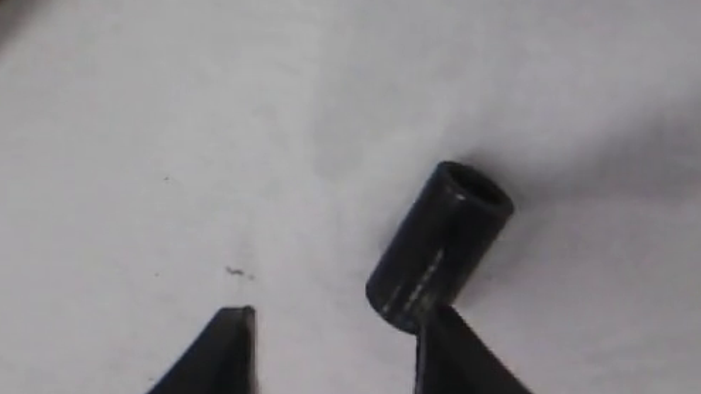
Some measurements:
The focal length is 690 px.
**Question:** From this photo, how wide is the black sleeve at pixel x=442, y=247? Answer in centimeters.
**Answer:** 1.8 centimeters.

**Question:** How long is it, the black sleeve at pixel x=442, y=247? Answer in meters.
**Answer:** 0.037 meters.

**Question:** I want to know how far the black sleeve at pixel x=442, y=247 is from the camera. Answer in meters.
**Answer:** 0.139 meters.

